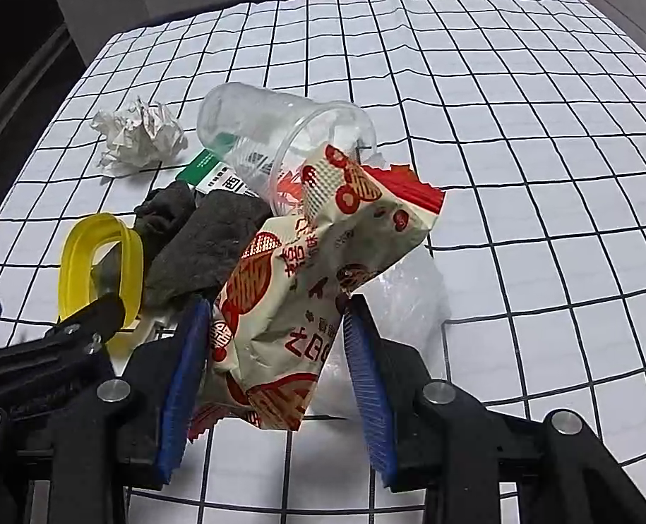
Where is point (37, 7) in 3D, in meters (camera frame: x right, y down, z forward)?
(-0.598, -0.528, 0.649)

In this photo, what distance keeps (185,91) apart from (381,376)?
0.382 metres

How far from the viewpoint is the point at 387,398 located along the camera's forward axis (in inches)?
3.19

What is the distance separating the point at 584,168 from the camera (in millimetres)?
273

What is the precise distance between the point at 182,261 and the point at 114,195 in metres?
0.129

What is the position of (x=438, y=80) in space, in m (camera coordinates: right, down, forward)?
(0.106, -0.158, 0.351)

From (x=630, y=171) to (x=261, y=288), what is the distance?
307 mm

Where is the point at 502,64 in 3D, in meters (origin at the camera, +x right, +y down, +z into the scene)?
(0.177, -0.182, 0.360)

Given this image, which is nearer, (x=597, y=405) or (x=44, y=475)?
(x=44, y=475)

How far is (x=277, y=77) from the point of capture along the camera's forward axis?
14.95 inches

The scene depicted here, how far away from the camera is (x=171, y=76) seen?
1.331ft

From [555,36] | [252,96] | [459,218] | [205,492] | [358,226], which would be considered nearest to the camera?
[358,226]

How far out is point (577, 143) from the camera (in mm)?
288

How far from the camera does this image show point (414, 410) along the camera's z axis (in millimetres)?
79

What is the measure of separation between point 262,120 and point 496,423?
17.7 cm

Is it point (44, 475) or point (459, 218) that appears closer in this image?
point (44, 475)

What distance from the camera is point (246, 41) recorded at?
43.1 centimetres

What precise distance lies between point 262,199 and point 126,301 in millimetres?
93

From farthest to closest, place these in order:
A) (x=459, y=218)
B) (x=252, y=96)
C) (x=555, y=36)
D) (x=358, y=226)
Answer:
(x=555, y=36) → (x=459, y=218) → (x=252, y=96) → (x=358, y=226)

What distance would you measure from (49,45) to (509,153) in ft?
3.036

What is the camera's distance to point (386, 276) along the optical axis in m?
0.194

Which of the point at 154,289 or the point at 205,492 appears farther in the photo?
the point at 154,289

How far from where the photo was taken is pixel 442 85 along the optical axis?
0.345 meters
